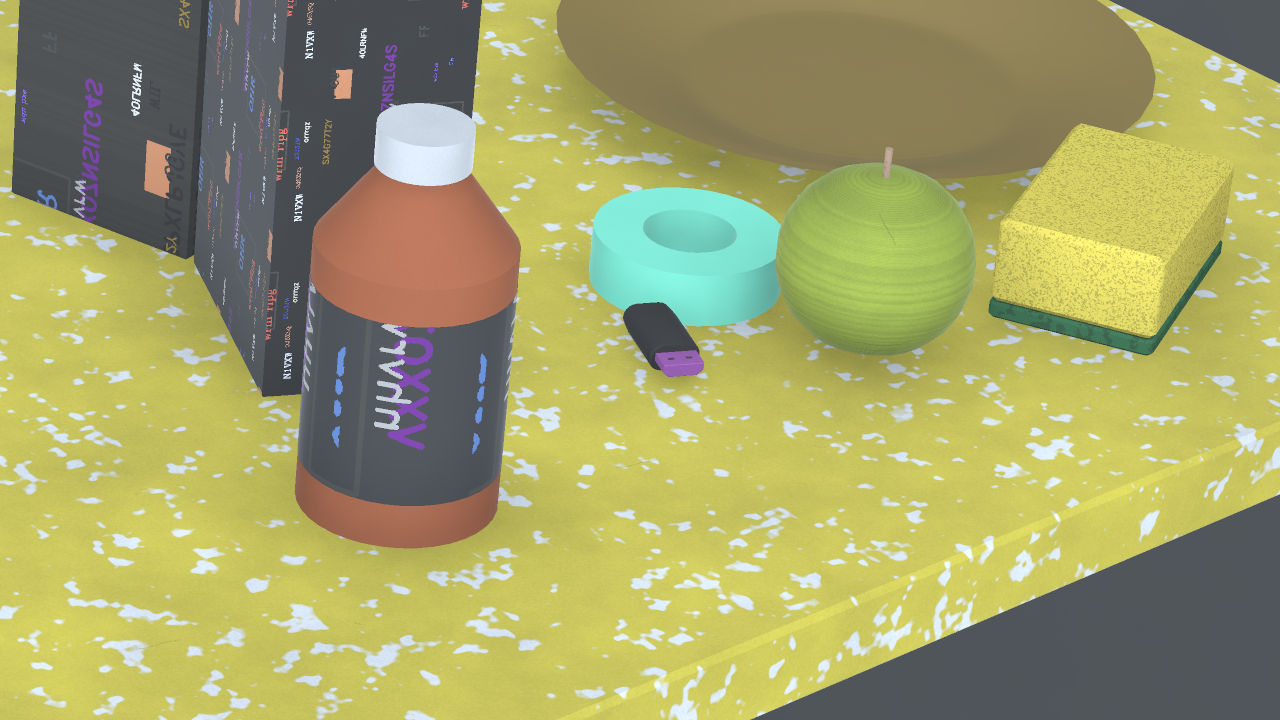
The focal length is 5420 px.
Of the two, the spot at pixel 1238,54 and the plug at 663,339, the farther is the spot at pixel 1238,54.
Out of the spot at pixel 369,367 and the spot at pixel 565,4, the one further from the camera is the spot at pixel 565,4.
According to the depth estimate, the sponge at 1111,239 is 1.8m from the camera.
